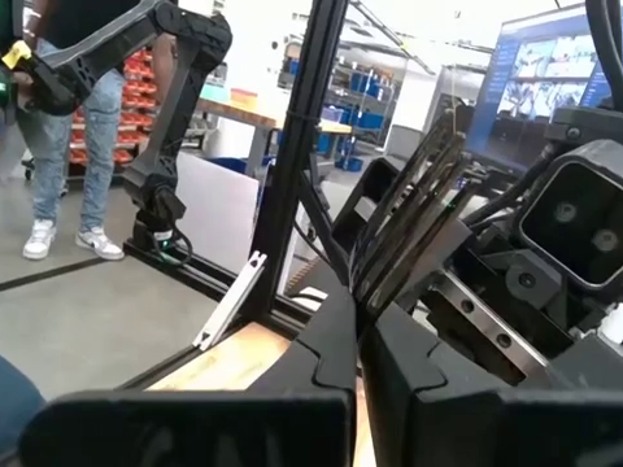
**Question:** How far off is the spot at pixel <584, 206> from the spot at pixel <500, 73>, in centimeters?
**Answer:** 127.7

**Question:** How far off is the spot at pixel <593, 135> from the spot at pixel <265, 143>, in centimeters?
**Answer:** 211.8

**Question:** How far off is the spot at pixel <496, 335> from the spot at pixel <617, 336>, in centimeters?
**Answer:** 368.0

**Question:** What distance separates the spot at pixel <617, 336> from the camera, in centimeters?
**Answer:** 304.1

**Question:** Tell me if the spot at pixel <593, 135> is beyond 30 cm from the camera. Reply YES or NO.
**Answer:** NO.

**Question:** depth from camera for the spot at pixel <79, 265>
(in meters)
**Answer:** 2.327

